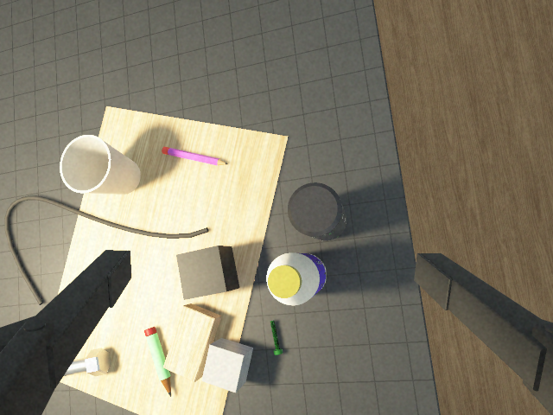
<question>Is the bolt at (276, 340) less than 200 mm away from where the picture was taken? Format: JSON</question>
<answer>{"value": false}</answer>
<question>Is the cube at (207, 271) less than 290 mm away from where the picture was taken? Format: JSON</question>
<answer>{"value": false}</answer>
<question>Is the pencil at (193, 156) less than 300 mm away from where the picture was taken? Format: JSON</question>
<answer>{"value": false}</answer>
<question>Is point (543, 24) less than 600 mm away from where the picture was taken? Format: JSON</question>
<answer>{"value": false}</answer>
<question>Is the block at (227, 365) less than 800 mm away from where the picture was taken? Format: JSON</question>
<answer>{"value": true}</answer>
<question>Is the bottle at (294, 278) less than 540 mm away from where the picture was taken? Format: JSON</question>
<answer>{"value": true}</answer>
